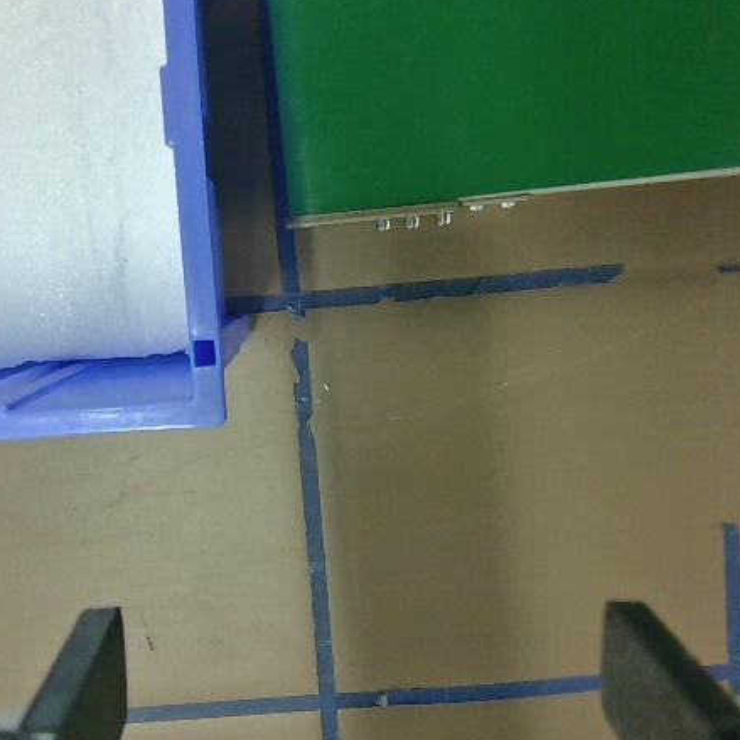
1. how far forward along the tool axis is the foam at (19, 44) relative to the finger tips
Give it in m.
Estimated 0.258 meters.
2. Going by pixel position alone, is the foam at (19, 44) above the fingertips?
Yes.
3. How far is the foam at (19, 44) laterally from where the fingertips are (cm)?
15.5 centimeters to the left to line up with the foam at (19, 44).
